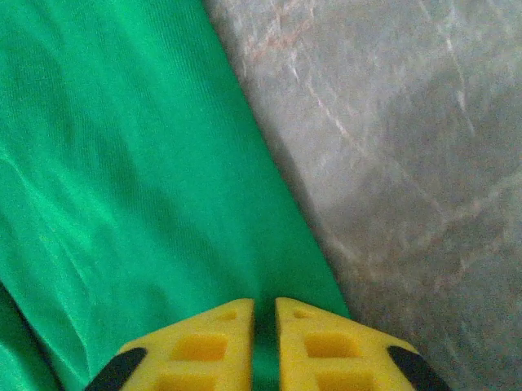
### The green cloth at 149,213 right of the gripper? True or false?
False

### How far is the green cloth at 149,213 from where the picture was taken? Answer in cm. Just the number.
10.7

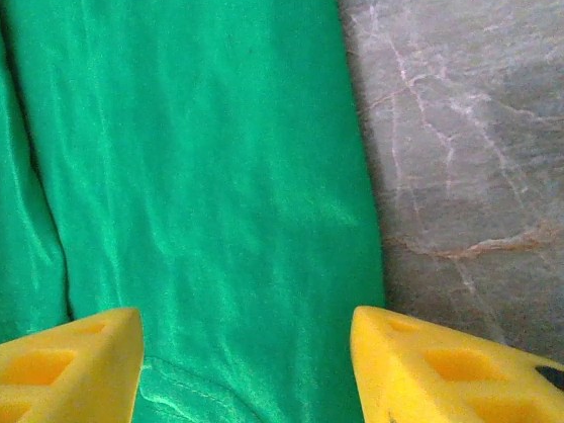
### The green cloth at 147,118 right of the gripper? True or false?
False

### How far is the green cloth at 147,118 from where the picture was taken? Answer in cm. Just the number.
14.1

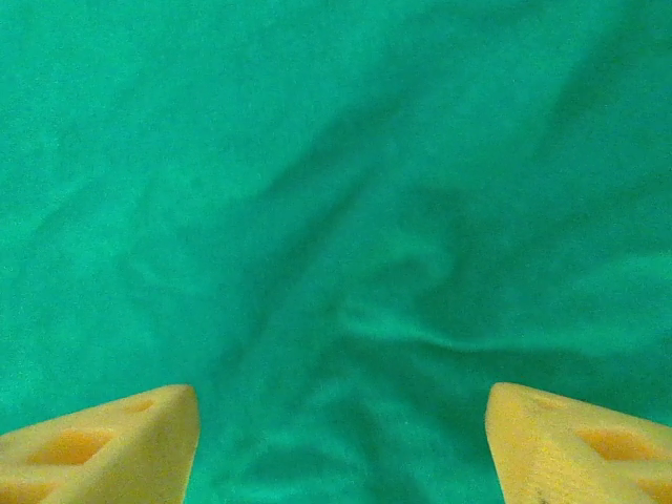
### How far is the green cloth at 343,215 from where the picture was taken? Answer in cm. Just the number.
11.4

